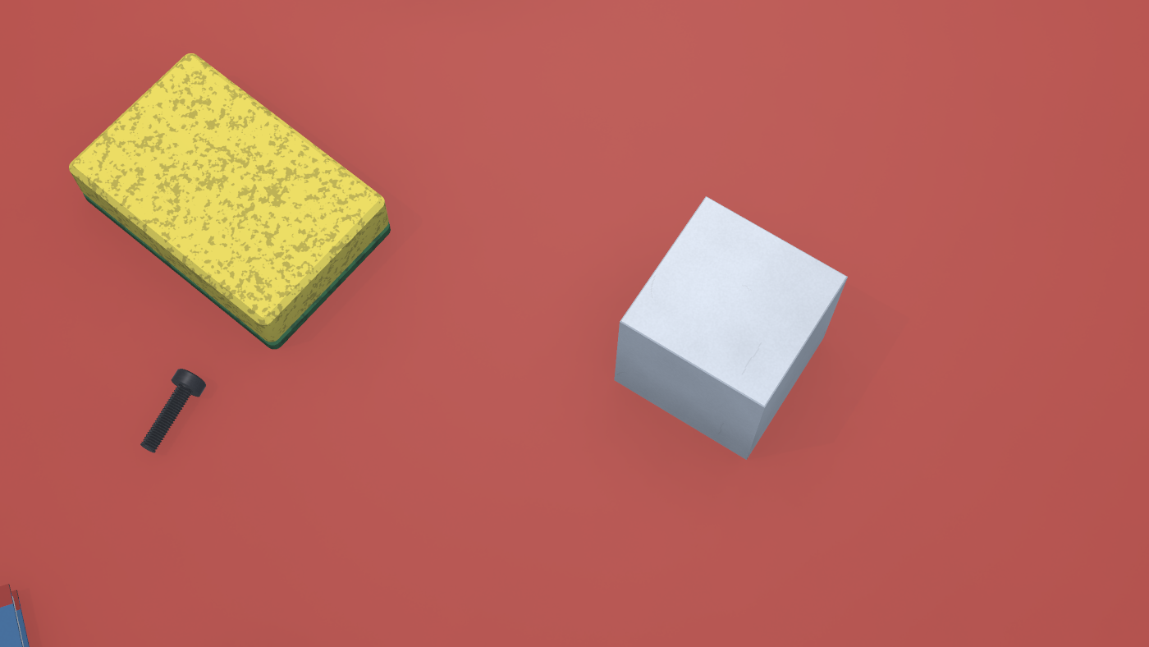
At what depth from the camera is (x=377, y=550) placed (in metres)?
0.557

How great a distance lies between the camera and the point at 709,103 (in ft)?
2.051

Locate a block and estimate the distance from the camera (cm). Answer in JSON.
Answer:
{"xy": [725, 326], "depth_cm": 53.1}

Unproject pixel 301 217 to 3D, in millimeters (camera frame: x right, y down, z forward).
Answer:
(-96, -37, 577)

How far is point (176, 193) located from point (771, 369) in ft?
0.720

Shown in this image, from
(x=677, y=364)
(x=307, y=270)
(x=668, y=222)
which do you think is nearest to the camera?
(x=677, y=364)

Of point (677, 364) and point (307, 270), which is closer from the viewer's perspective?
point (677, 364)

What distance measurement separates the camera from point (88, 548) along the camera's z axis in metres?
0.556

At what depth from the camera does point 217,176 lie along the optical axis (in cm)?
58.3

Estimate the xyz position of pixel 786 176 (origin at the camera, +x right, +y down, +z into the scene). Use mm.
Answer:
(79, -55, 614)

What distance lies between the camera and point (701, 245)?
54.2 cm

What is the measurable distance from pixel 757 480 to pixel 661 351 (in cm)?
6.8

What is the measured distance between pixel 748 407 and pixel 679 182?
0.117 metres

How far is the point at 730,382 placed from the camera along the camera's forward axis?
52.4 cm

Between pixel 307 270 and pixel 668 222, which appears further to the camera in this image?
pixel 668 222

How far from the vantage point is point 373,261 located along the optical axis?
0.598 m

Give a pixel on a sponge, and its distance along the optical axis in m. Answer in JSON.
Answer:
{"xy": [232, 199], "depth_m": 0.579}

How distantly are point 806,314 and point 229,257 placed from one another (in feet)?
0.655

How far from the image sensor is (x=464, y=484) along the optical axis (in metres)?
0.566
